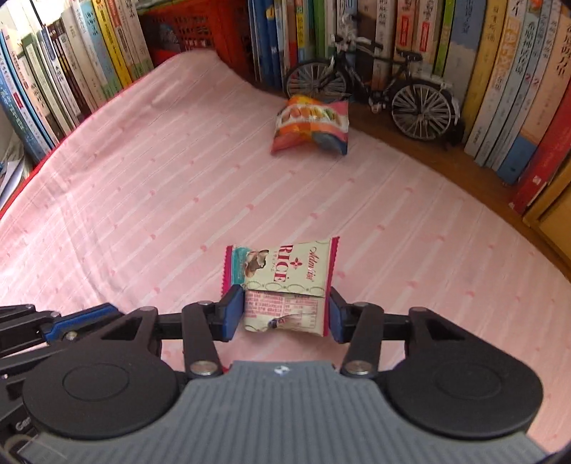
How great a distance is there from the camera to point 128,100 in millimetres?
269

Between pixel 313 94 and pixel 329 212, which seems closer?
pixel 329 212

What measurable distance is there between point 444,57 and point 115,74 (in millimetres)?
472

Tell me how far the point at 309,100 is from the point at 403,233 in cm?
14.0

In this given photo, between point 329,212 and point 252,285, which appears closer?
point 252,285

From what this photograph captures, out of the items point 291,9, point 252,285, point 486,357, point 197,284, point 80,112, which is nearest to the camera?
point 486,357

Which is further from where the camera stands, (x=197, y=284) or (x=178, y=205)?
(x=178, y=205)

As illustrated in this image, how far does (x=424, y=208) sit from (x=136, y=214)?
0.824ft

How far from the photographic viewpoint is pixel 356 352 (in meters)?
0.064

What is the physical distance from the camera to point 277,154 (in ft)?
0.777

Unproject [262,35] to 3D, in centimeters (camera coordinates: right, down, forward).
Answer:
(-2.4, -22.1, 24.6)

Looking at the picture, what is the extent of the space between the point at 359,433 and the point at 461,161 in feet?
0.880

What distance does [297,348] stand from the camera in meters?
0.152

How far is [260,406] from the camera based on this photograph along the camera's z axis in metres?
0.045

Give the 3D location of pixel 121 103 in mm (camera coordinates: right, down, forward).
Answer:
(-206, -160, 267)

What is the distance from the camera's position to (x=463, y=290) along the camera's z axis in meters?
0.156

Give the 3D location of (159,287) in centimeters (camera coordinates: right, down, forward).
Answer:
(-9.3, 4.5, 18.2)

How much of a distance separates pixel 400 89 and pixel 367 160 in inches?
3.16

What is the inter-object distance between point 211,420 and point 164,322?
5.4 centimetres

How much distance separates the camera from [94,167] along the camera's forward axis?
26.5 cm

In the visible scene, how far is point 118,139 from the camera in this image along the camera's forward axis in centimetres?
27.4

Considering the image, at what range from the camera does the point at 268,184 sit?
0.720 feet

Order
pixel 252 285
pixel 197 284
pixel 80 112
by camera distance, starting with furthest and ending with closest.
pixel 80 112
pixel 197 284
pixel 252 285
